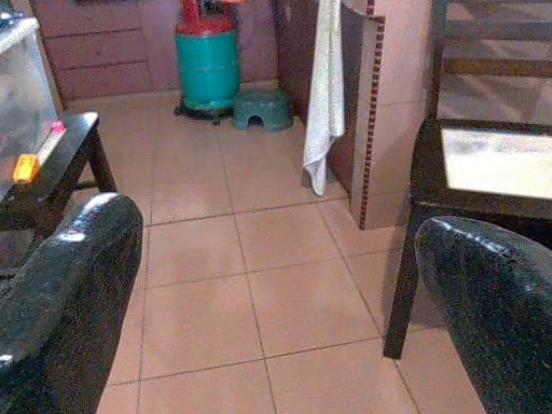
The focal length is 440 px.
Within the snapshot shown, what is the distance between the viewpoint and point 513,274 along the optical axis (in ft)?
0.242

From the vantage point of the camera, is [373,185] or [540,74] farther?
[373,185]

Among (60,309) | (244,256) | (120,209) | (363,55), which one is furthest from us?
(244,256)

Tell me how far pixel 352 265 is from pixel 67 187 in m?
0.762

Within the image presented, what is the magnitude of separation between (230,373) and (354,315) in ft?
1.095

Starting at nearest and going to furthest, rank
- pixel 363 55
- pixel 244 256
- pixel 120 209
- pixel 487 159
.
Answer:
pixel 120 209 → pixel 487 159 → pixel 363 55 → pixel 244 256

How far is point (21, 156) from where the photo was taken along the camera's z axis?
0.862m

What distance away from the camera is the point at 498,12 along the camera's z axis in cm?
101.8

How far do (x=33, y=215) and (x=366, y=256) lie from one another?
2.814 feet

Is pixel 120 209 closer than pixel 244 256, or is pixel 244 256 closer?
pixel 120 209

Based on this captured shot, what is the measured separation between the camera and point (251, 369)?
98.8 centimetres

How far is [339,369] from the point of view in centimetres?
98.3

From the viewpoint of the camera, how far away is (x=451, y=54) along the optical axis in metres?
1.031

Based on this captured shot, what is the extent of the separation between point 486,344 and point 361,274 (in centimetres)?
116.5

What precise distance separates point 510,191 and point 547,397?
811mm

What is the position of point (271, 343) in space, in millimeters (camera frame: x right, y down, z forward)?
(-12, 321, 1043)

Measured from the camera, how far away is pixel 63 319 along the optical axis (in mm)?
61

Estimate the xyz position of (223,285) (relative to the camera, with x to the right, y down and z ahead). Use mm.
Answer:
(-142, 212, 1195)

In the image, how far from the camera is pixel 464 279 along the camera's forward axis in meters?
0.087

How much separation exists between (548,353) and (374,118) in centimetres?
112.4

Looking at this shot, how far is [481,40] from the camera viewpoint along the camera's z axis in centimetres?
100.7

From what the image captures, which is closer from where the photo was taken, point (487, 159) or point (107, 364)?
point (107, 364)

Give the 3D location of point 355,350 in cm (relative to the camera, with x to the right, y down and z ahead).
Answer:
(18.0, 32.9, 102.0)
